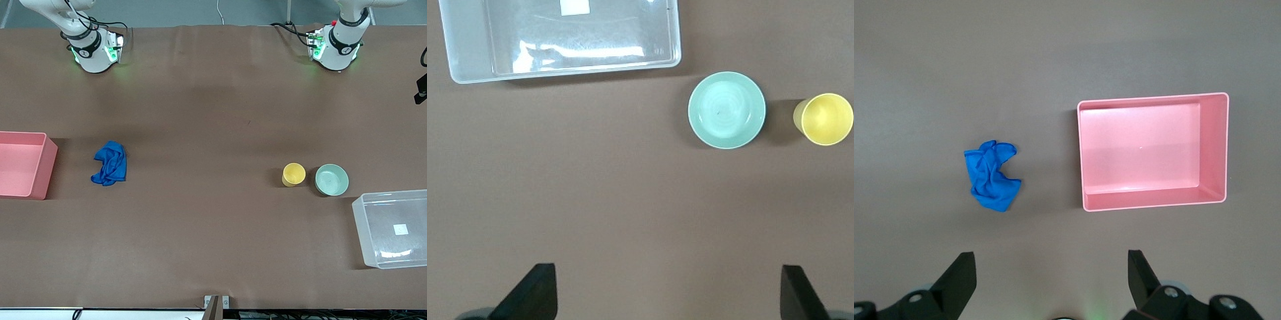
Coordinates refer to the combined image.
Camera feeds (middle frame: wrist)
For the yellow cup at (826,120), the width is 8.7 centimetres.
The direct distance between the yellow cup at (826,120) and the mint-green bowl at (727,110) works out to 16.3 centimetres.
